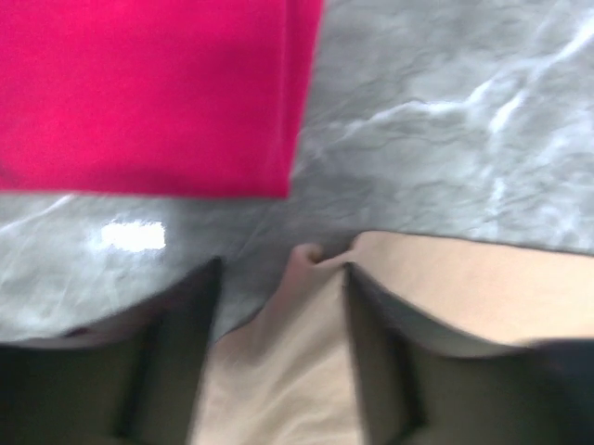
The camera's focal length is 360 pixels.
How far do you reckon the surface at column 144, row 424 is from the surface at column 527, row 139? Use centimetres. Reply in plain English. Close to 17.4cm.
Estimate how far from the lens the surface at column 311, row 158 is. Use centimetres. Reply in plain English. About 14.3cm from the camera.
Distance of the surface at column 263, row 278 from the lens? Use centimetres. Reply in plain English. The surface at column 263, row 278 sits about 15.8cm away.
